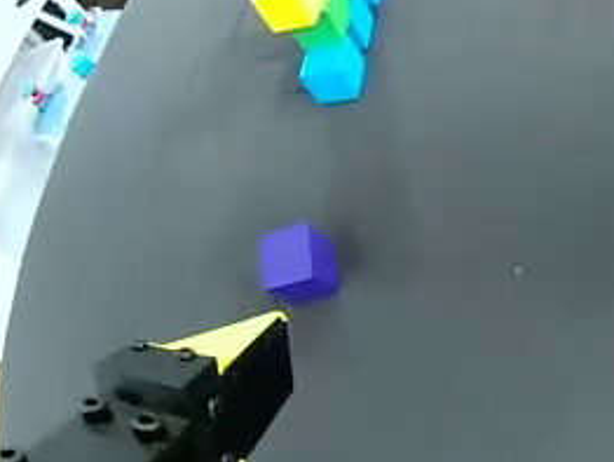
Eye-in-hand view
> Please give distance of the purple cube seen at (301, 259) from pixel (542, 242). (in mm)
about 120 mm
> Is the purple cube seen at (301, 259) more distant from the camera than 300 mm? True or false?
false
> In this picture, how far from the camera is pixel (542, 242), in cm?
about 22.1 cm
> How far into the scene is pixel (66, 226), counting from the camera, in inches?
about 16.5 in
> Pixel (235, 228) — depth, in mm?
about 318 mm
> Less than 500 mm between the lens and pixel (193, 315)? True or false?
true
